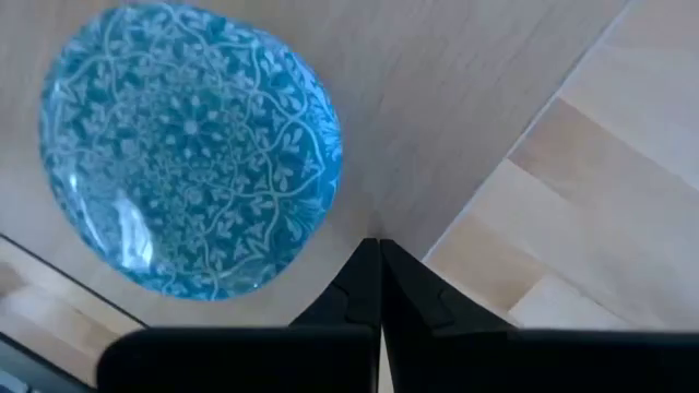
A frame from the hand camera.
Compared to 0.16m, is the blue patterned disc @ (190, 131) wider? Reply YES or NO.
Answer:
NO.
